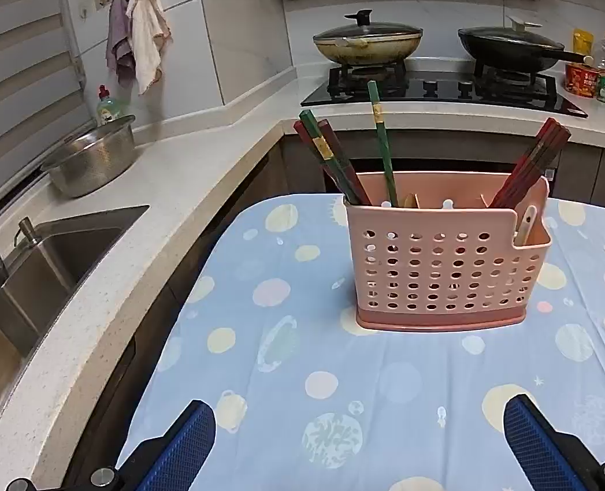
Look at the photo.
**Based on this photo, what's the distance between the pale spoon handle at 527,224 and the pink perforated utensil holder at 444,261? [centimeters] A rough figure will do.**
10 cm.

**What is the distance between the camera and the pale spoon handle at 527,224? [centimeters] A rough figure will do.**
29 cm.

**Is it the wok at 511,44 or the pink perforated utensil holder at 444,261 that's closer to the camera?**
The pink perforated utensil holder.

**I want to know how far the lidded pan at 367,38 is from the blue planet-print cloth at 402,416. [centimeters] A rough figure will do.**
88 cm.

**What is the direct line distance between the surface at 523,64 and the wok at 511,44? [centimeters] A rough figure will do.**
8 cm.

